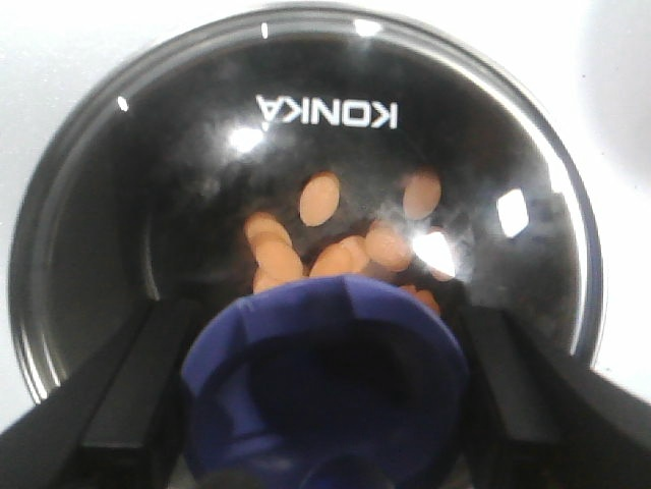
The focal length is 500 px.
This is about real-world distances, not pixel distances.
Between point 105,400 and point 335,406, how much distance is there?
4.1 centimetres

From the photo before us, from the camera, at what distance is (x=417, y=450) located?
0.306 feet

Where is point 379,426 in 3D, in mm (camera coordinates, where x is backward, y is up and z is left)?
(-96, -39, -10)

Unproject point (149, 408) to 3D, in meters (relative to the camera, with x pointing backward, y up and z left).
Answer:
(-0.077, -0.029, 0.027)

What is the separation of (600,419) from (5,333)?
0.253 metres

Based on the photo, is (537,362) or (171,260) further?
(171,260)

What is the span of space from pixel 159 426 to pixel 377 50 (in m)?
0.148

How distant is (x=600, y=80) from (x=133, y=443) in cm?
25.4

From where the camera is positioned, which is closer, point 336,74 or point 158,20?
point 336,74

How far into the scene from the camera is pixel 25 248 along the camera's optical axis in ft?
0.570

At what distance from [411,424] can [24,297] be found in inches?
5.76

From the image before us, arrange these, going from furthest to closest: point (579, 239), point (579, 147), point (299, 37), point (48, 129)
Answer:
1. point (579, 147)
2. point (48, 129)
3. point (579, 239)
4. point (299, 37)

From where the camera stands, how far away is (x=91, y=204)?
17.5cm

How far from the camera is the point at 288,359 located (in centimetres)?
9.5

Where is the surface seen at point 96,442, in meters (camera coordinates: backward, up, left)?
(-0.070, -0.031, 0.032)

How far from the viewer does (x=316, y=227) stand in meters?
0.238

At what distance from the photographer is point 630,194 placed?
0.254m

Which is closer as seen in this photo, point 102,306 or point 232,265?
point 102,306

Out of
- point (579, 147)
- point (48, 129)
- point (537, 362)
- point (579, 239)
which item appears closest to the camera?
point (537, 362)

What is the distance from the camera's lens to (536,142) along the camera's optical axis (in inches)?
7.65

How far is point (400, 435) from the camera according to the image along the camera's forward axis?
0.312 feet

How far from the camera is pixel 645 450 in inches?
2.59

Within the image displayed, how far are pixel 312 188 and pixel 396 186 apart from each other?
3.9 cm
